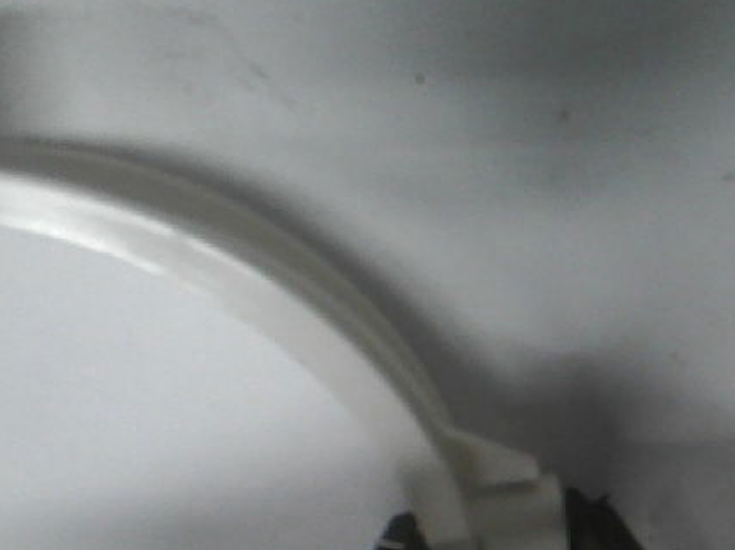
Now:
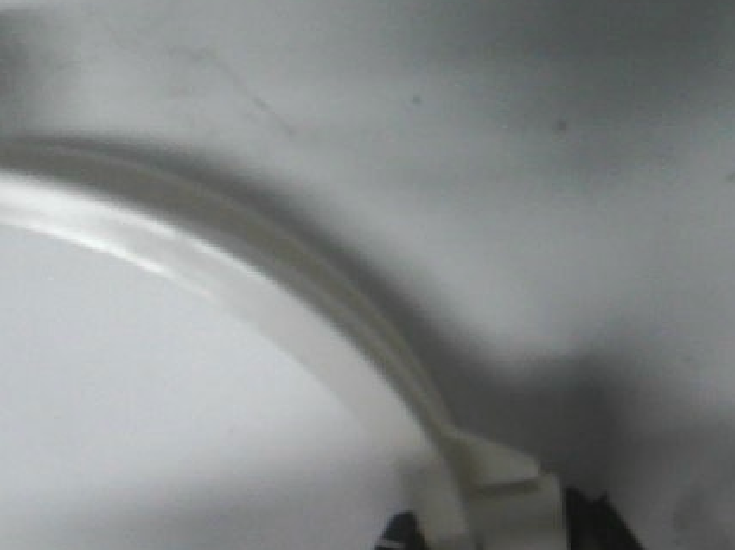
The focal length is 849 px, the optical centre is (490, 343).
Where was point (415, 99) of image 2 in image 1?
[415, 87]
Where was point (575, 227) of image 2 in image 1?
[570, 222]
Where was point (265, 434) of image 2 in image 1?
[250, 420]
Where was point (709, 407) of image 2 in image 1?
[696, 406]
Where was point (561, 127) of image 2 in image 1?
[560, 121]
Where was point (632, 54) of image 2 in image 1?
[634, 51]
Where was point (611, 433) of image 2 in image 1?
[597, 428]
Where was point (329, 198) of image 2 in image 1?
[323, 183]
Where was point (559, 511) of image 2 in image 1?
on the gripper
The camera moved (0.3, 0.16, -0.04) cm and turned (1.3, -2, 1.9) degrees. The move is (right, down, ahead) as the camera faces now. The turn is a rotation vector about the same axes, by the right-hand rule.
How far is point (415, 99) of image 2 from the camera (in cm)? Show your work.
Same point in image 1: (415, 87)
Lens distortion: small
Corrected for the turn = (415, 87) rotated by (-1.3, 2, -1.9) degrees = (437, 111)
Disparity in x = 437 - 415 = 22 px
Pixels from centre = 437 - 490 = -53 px
Depth = (focal length * move right - pixels from centre * move ahead) / disparity = (849 * 0.3 - (-53) * (-0.04)) / 22 = (254.7 - 2.12) / 22 = 252.58 / 22 = 11.5 cm
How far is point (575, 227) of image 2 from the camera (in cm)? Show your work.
Same point in image 1: (570, 222)
Lens distortion: small
Corrected for the turn = (570, 222) rotated by (-1.3, 2, -1.9) degrees = (596, 238)
Disparity in x = 596 - 575 = 21 px
Pixels from centre = 596 - 490 = 106 px
Depth = (focal length * move right - pixels from centre * move ahead) / disparity = (849 * 0.3 - 106 * (-0.04)) / 21 = (254.7 - (-4.24)) / 21 = 258.94 / 21 = 12.3 cm
